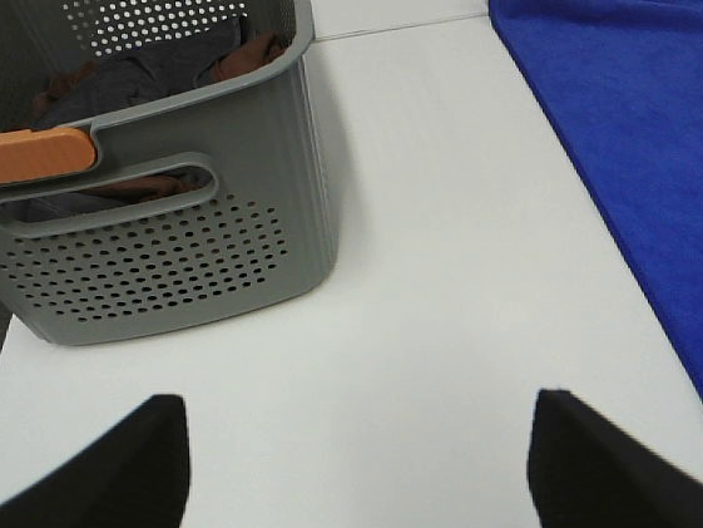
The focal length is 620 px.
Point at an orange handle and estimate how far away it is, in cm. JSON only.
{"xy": [21, 157], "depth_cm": 30.1}
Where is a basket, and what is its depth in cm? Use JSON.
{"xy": [159, 238], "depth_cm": 37.6}
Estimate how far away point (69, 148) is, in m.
0.30
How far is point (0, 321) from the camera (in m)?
1.49
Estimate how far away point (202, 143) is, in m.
0.33
